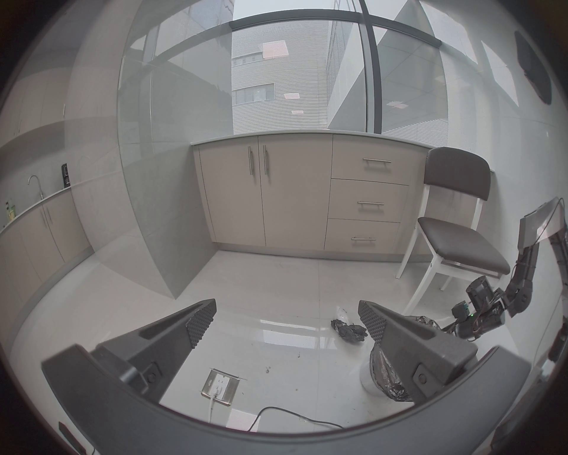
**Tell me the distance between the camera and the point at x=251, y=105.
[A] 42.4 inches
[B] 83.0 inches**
[A] 42.4 inches

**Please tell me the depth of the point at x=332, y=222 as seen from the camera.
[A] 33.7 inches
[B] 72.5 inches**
[A] 33.7 inches

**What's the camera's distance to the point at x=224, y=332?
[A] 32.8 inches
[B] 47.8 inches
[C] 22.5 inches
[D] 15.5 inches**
[C] 22.5 inches

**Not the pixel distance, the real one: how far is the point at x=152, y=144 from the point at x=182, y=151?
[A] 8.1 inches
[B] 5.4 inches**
[A] 8.1 inches

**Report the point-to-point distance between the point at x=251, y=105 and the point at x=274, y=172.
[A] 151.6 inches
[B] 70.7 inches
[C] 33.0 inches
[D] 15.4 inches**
[C] 33.0 inches

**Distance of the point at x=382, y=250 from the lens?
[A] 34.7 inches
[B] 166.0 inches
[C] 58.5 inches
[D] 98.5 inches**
[A] 34.7 inches

